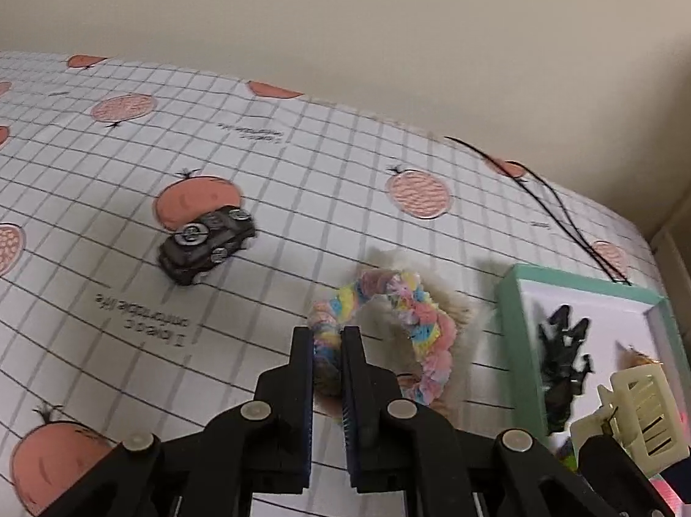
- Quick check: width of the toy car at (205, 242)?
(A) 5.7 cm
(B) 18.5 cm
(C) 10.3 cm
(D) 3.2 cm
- (D)
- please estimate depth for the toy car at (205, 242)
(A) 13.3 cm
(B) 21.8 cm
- (B)
